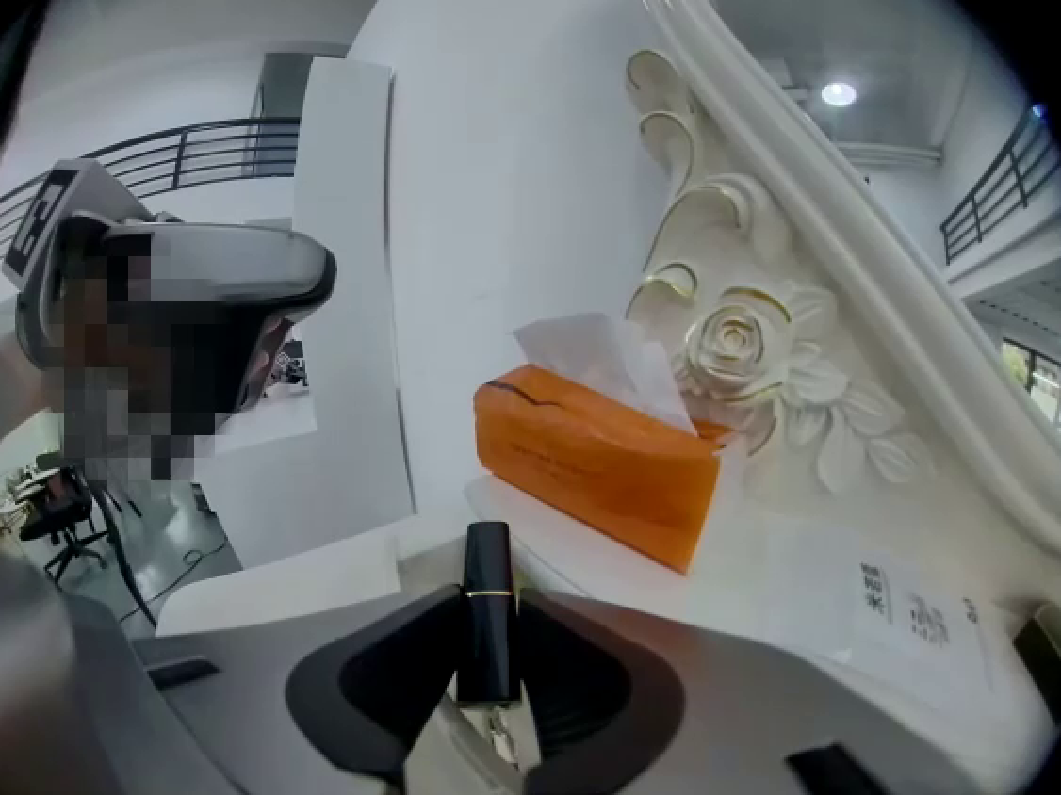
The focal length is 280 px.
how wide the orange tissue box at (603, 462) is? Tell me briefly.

Close to 0.066 meters.

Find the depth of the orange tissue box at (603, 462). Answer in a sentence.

I'd estimate 0.127 meters.

